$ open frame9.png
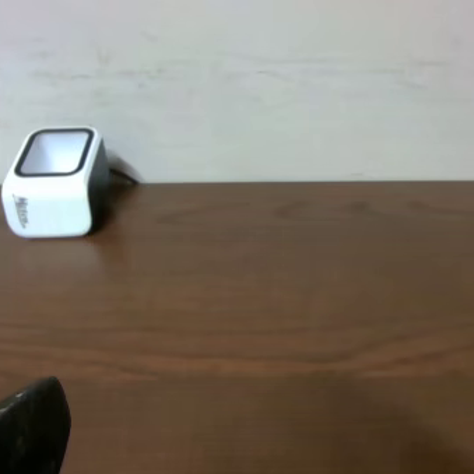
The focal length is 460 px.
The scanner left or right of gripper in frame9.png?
left

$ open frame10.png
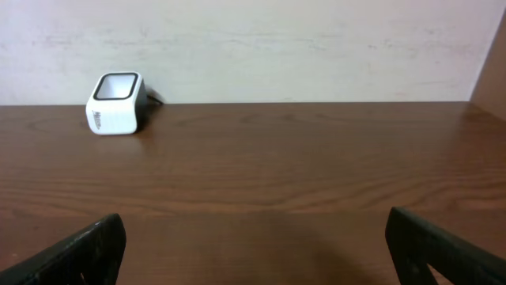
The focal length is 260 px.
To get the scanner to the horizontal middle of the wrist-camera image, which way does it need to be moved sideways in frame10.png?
right

